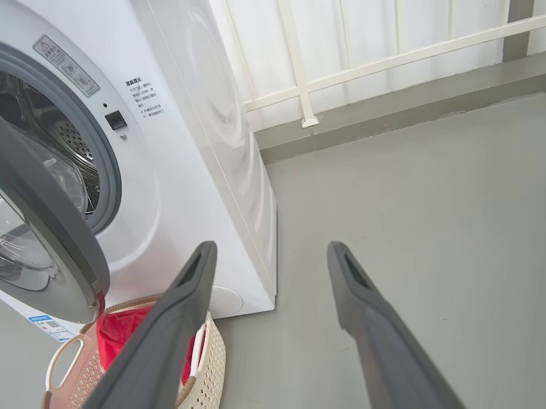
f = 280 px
> Is the surface at (441,53) in front of the surface at (200,16), as seen from the camera? True or false?
False
> How far off is the surface at (328,61) from whoever took this picture (centimetres)?
112.4cm
> Compute the depth of the surface at (256,105) in camera coordinates. Give it in centimetres.
114.2cm
> what is distance of the surface at (342,225) to the camera
Give it in centimetres.
76.9cm
> depth from camera for the surface at (410,193)
Give it in centimetres.
78.6cm
> From this vantage point, how far off is the surface at (380,153) (centimetres)?
99.3cm
